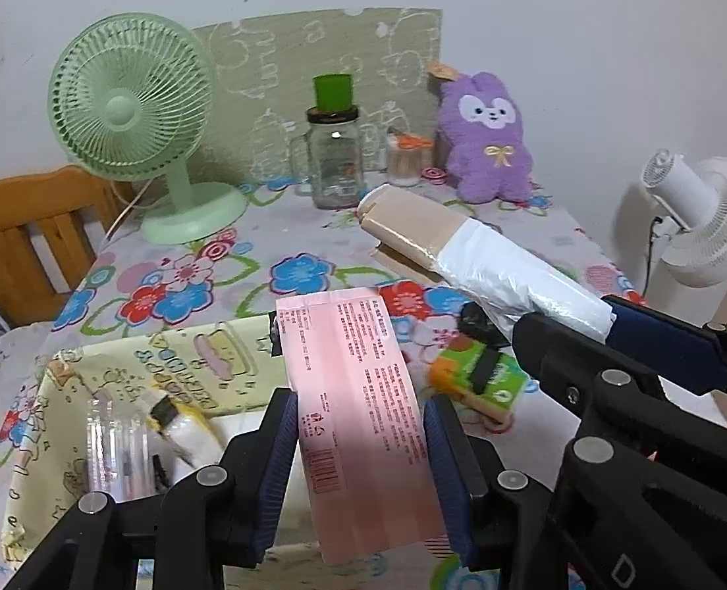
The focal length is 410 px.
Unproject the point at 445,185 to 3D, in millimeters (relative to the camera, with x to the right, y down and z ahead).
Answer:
(131, -174, 622)

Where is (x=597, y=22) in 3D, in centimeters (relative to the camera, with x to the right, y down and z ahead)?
(43.0, -49.8, 52.4)

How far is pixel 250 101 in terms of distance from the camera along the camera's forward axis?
59.0 cm

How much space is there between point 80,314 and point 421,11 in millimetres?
657

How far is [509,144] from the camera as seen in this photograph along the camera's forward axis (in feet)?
1.794

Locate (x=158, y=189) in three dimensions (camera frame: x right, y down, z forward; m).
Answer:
(-0.369, -0.191, 0.648)

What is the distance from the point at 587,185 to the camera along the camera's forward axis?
0.739 metres

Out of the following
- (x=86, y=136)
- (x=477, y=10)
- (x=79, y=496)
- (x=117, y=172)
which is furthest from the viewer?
(x=477, y=10)

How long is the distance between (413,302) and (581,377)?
1.051ft

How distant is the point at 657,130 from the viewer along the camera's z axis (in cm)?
66.0

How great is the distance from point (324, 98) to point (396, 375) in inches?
18.10

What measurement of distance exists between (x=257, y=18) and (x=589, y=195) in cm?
72.3

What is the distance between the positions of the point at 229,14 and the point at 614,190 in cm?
82.4

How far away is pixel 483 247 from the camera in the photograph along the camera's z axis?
12.8cm

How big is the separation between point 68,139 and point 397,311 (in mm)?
455

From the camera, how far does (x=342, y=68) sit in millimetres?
573

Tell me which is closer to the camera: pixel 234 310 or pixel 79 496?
pixel 79 496

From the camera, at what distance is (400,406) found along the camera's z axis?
4.83 inches

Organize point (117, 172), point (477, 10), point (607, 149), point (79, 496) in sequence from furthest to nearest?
point (607, 149) > point (477, 10) > point (117, 172) > point (79, 496)

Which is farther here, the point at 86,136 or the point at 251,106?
the point at 251,106

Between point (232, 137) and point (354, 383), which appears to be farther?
point (232, 137)

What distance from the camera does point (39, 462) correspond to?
172 millimetres

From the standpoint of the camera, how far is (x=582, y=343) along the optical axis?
9.4cm
